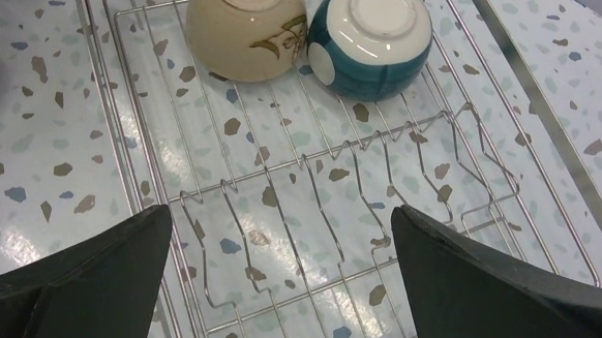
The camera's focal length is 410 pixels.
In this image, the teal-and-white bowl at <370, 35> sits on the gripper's right.
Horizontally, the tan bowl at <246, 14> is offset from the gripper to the left.
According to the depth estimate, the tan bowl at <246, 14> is 32.8 cm from the camera.
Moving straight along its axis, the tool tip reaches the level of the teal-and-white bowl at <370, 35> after 21.3 cm.
